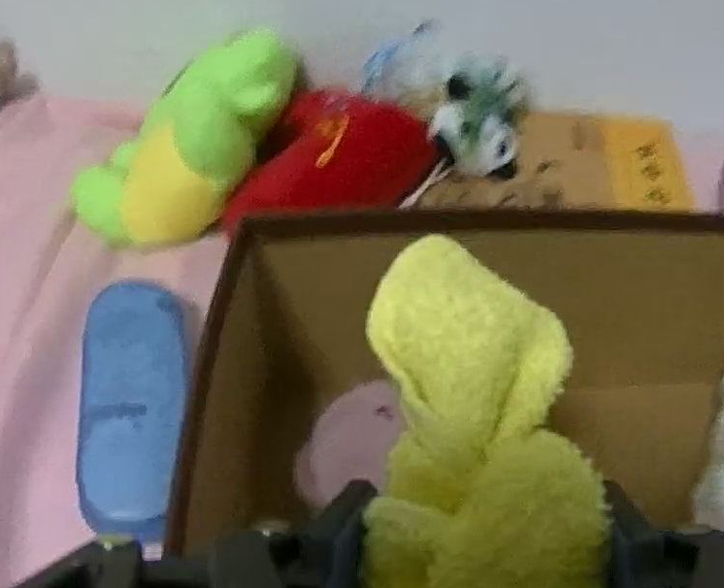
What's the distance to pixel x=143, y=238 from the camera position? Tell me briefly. The camera sees pixel x=143, y=238 at a depth of 17.6 in.
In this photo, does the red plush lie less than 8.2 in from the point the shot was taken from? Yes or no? no
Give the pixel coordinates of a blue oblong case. x=127, y=405
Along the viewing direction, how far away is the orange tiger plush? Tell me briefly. I can't see the orange tiger plush here.
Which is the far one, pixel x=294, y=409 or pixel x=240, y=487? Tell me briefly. Between pixel x=240, y=487 and pixel x=294, y=409, the one that lies farther from the camera is pixel x=294, y=409.
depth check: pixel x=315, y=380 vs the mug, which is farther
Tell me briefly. No mug in view, so I can't say.
